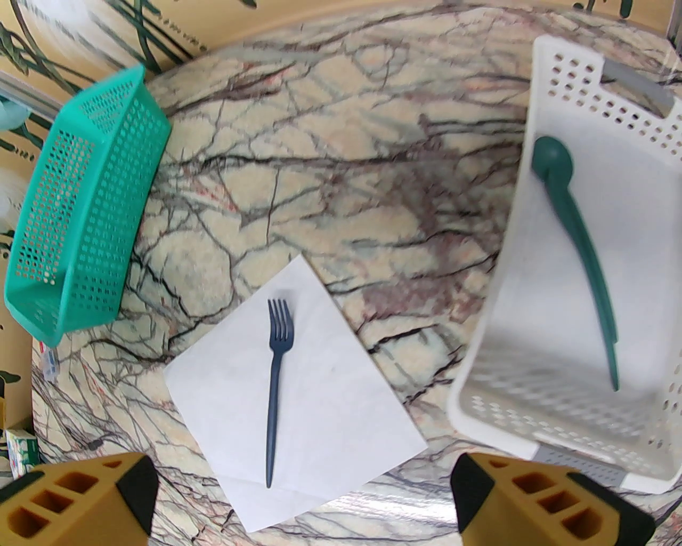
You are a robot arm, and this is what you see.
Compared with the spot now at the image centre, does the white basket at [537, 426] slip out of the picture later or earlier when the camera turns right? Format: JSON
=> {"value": "later"}
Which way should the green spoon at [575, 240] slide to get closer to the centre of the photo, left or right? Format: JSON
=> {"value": "left"}
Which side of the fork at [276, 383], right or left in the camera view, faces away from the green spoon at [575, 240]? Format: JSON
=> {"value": "left"}
